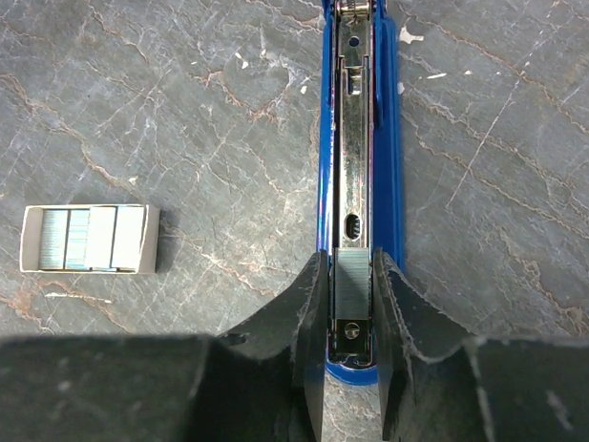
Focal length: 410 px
What advance is still needed to bring the fingertips level with the blue stapler at (359, 150)? Give it in centimeters. Just the number.
2.3
